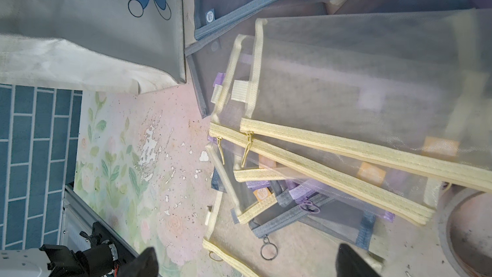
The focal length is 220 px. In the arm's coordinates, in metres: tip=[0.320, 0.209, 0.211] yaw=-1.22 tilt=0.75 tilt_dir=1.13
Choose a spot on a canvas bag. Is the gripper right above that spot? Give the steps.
Canvas bag: at (76, 37)
Going straight down, the gripper lands at: (324, 188)
Gap right in the picture ≈ -0.261 m
Gap up in the picture ≈ 0.158 m
Picture right, in the arm's axes = (cos(yaw), sin(yaw)) = (cos(-1.22), sin(-1.22)) = (0.344, -0.939)
Picture up, in the arm's axes = (-sin(yaw), cos(yaw)) = (0.939, 0.344)
Move = gap right * picture right + gap up * picture up = -0.261 * (0.344, -0.939) + 0.158 * (0.939, 0.344) = (0.059, 0.299) m
New position = tip + move = (0.320, 0.209) + (0.059, 0.299) = (0.379, 0.508) m
Length of the move = sqrt(0.059^2 + 0.299^2) = 0.305 m
Lined up (within 0.02 m)? 0.305 >= 0.02, so no
